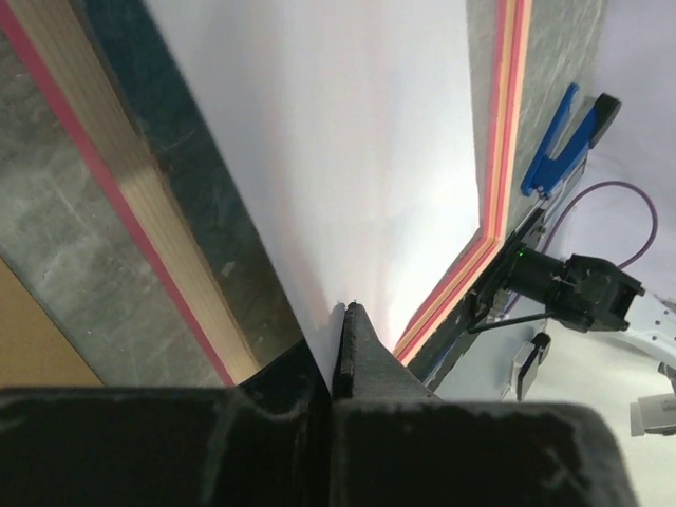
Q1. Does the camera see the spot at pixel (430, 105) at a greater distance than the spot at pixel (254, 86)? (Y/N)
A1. Y

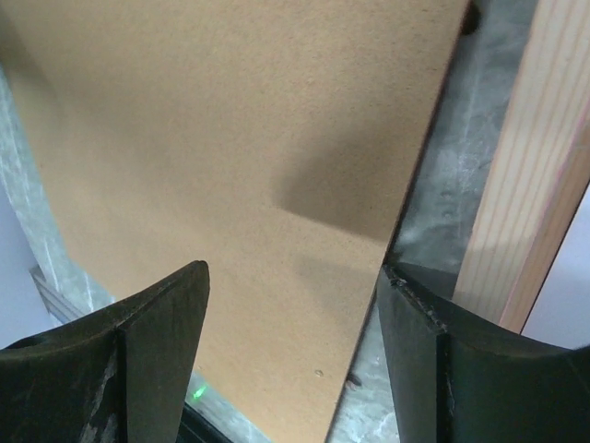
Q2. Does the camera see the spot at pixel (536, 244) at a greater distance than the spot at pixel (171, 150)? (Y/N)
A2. N

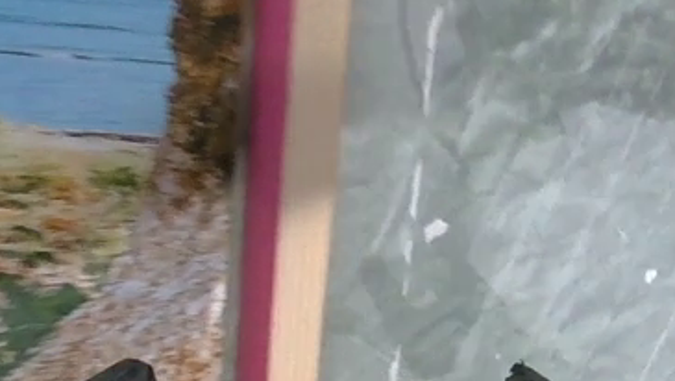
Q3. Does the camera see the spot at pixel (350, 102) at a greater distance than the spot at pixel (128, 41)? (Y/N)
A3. Y

